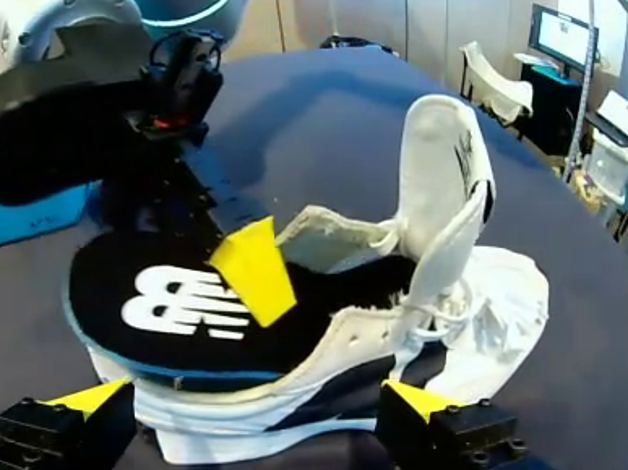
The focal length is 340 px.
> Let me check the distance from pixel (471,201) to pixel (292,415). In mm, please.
115 millimetres
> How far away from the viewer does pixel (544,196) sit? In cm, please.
36.2 centimetres
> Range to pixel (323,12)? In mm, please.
1835 millimetres
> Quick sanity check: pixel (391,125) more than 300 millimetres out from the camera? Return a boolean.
true
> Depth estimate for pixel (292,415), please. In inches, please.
5.4 inches
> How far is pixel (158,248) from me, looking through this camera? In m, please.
0.127 metres
